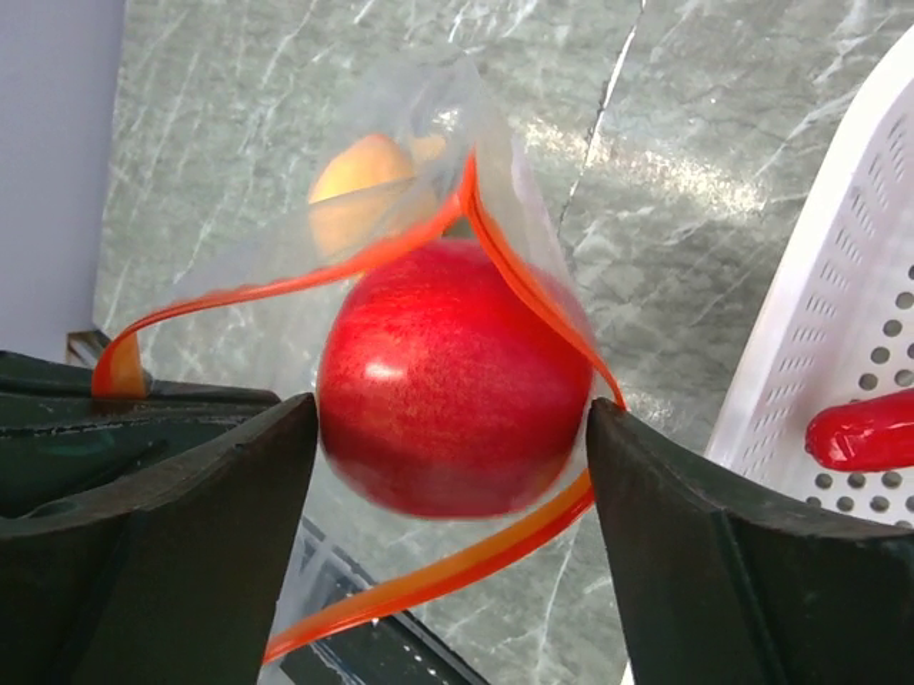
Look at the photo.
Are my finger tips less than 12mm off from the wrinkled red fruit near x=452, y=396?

No.

